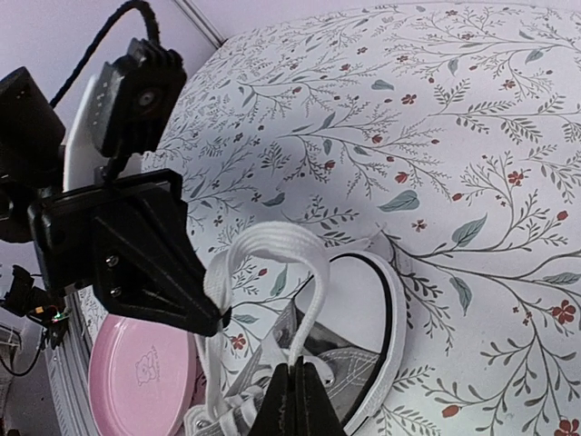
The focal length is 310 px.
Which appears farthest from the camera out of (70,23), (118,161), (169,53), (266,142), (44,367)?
(70,23)

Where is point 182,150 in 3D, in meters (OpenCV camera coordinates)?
(-0.186, -0.112, 0.500)

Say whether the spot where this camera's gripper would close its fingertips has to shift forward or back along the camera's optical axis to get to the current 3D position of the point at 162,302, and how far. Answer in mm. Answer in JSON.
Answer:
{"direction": "forward", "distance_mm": 52}

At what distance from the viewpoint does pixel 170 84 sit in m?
0.12

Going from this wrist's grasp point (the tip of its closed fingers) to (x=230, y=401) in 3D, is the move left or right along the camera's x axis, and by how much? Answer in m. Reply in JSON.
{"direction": "left", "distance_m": 0.038}

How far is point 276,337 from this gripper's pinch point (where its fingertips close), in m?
0.09

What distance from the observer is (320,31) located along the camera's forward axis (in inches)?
18.66

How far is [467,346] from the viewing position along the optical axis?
6.31 inches

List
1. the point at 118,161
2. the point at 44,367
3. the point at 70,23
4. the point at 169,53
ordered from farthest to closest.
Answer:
1. the point at 70,23
2. the point at 44,367
3. the point at 118,161
4. the point at 169,53

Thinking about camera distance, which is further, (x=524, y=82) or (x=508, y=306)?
(x=524, y=82)

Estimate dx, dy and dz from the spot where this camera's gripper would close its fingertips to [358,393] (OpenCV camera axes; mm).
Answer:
(37, 51, 65)

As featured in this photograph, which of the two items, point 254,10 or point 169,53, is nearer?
point 169,53

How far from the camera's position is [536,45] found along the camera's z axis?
0.23 meters

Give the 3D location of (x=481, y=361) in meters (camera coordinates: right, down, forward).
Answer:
(0.116, 0.089, 0.150)

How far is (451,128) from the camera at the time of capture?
24.5 centimetres

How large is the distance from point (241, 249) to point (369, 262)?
8.9 cm

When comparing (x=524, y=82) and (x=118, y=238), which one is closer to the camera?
(x=118, y=238)

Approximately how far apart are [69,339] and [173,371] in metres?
0.33

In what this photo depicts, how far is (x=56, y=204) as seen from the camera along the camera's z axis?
0.399ft

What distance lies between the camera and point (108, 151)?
4.90 inches

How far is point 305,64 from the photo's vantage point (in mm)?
433

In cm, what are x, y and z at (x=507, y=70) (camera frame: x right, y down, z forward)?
(22.0, -14.8, 23.8)

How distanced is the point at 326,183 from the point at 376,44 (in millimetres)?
235

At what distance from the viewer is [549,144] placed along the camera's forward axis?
18.5cm

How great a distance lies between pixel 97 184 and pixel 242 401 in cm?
14.8

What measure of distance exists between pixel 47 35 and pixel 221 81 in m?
0.46

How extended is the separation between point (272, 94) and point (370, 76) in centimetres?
15.7
